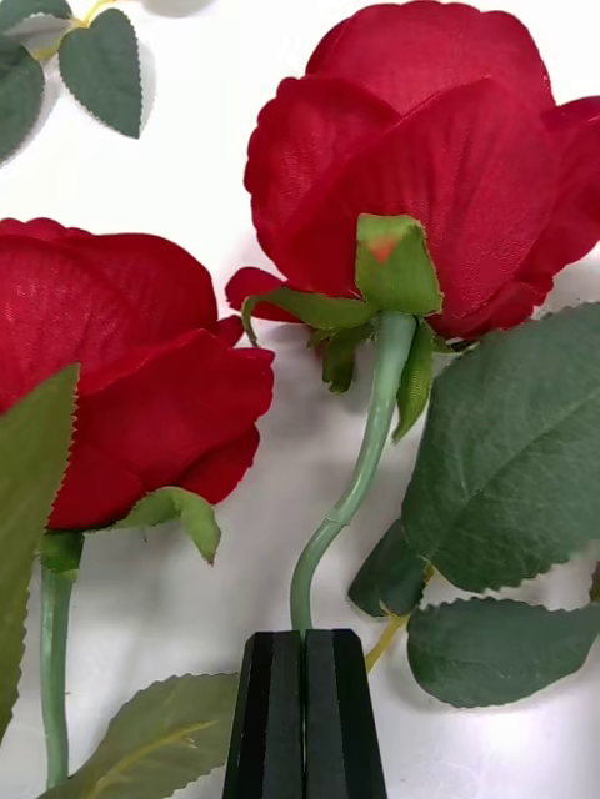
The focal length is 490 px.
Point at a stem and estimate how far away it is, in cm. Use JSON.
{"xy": [394, 337], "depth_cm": 10.9}
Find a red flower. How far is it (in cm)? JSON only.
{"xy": [159, 383], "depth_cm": 8.9}
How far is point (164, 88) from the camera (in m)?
0.184
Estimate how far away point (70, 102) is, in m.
0.187
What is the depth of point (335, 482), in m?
0.134
